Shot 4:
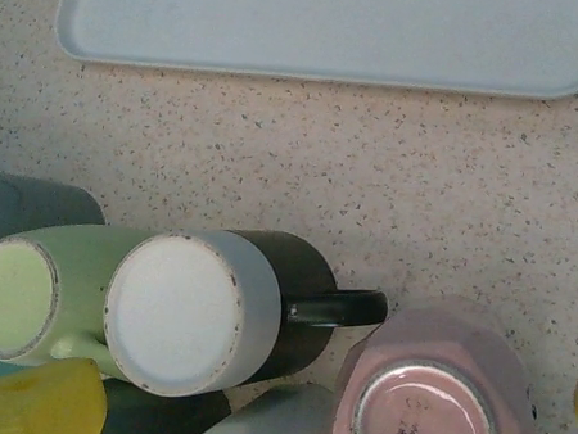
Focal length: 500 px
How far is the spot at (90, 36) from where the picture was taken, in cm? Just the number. 38.4
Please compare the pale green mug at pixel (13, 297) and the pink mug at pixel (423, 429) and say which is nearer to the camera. pink mug
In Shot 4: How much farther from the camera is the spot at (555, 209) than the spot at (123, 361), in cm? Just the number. 3.5
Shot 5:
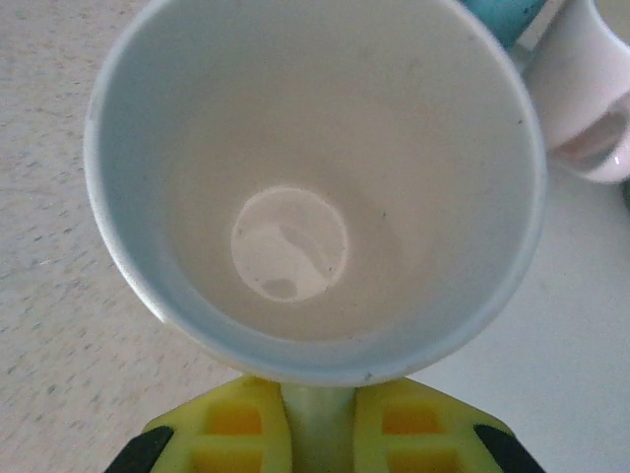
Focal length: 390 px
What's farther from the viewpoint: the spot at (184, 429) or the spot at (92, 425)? spot at (92, 425)
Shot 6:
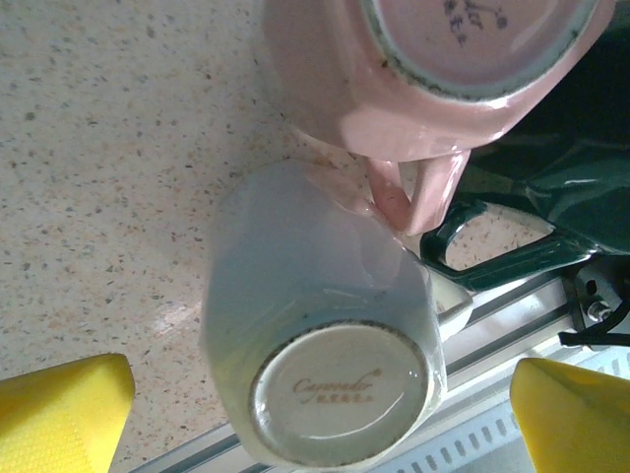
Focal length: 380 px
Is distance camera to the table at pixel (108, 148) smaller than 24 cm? Yes
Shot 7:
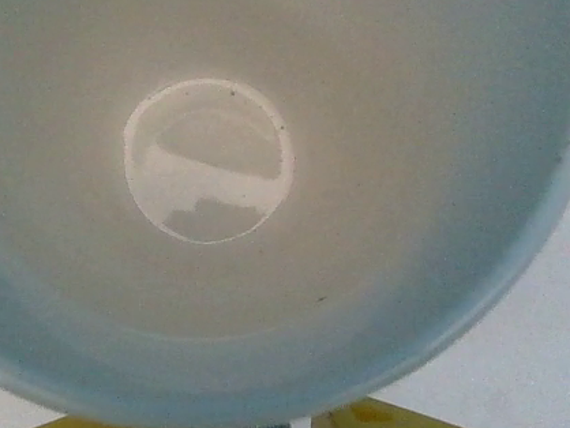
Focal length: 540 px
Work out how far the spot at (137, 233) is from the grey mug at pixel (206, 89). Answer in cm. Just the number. 4.4
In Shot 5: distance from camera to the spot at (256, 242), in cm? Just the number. 14.8
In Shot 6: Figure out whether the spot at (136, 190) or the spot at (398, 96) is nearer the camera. spot at (398, 96)
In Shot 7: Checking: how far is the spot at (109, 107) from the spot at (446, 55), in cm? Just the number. 8.2
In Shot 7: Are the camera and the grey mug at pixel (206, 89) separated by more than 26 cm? No
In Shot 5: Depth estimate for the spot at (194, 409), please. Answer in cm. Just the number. 6.7
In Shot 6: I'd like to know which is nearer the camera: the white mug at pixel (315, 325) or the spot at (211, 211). white mug at pixel (315, 325)
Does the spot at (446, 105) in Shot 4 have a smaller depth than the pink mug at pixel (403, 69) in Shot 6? No
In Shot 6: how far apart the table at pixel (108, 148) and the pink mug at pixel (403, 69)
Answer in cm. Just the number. 14.7
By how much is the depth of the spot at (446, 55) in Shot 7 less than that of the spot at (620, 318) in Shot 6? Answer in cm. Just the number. 14.7
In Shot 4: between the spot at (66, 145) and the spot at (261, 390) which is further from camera spot at (66, 145)
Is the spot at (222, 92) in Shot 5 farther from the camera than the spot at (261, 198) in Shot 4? No
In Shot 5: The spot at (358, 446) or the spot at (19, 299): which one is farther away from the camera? spot at (19, 299)
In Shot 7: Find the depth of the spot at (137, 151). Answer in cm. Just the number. 14.3
